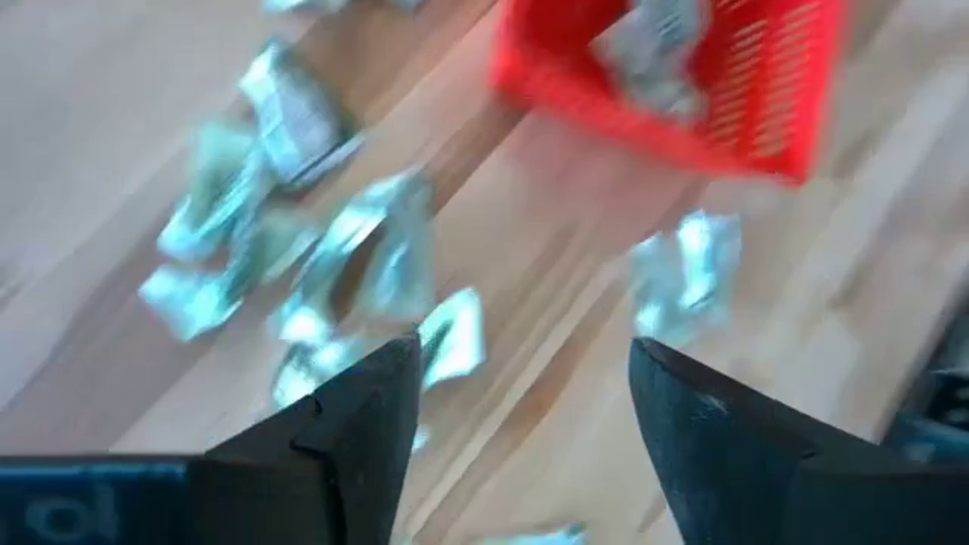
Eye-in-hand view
claw alignment to the red bin seen at 765,53 ... 12.7 cm right, 7.8 cm up.
end effector approach distance the red bin seen at 765,53 ... 17.0 cm.
